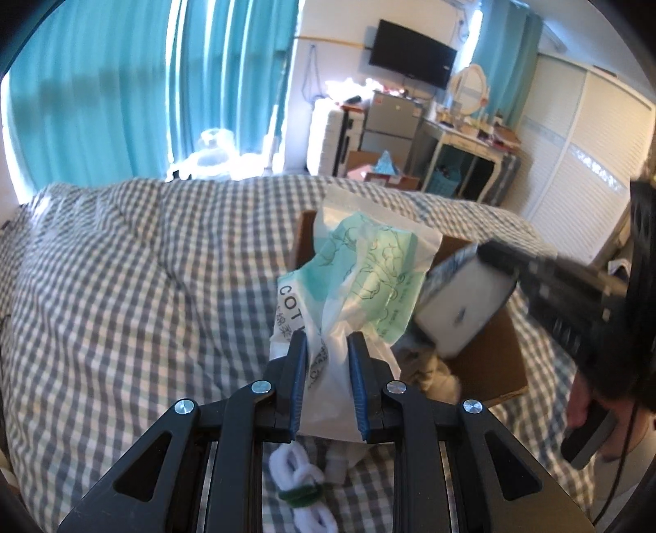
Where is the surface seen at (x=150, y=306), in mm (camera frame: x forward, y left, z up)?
(228, 191, -33)

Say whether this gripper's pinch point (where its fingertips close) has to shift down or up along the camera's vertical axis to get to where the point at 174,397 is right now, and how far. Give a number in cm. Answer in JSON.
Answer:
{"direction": "down", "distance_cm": 7.6}

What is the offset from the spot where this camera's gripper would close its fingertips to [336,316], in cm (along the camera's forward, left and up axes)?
(-2.5, -0.5, 1.8)

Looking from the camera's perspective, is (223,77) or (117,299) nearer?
(117,299)

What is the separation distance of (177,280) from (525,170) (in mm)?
2821

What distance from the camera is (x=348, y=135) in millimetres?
1517

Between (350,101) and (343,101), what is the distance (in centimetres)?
5.0

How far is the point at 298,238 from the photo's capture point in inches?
8.27

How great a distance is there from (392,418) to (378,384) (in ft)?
0.05

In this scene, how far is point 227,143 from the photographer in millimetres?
1542

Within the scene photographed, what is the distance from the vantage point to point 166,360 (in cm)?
19.9

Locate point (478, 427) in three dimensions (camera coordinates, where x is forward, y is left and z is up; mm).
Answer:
(53, -44, -43)

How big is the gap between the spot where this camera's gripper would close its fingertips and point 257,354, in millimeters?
140

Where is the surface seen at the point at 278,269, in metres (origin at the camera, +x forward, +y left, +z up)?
(0.314, 0.059, 0.008)

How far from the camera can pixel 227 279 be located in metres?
0.30

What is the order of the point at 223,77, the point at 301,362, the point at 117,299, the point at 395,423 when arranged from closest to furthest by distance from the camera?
the point at 395,423, the point at 301,362, the point at 117,299, the point at 223,77

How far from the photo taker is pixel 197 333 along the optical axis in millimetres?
247

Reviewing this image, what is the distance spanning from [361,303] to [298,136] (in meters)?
2.10

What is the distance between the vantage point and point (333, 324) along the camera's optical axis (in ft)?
0.34

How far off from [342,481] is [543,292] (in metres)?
0.22

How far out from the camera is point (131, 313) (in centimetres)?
20.7

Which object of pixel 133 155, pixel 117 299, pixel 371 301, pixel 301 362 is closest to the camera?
pixel 301 362

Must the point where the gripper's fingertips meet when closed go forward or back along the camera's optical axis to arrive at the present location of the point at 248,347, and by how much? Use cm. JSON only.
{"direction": "forward", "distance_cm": 11.6}

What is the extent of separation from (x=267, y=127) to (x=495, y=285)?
2127 mm

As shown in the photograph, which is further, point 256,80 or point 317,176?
point 256,80

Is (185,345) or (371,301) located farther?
(185,345)

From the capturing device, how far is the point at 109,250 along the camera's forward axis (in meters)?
0.24
